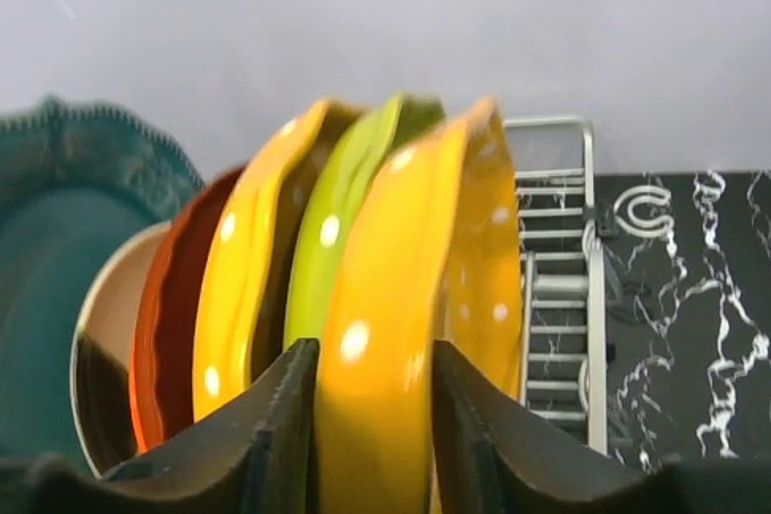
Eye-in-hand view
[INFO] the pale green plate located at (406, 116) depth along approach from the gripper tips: 8.4 cm
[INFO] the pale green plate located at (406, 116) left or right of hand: right
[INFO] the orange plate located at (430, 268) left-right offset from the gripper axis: right: 1.2 cm
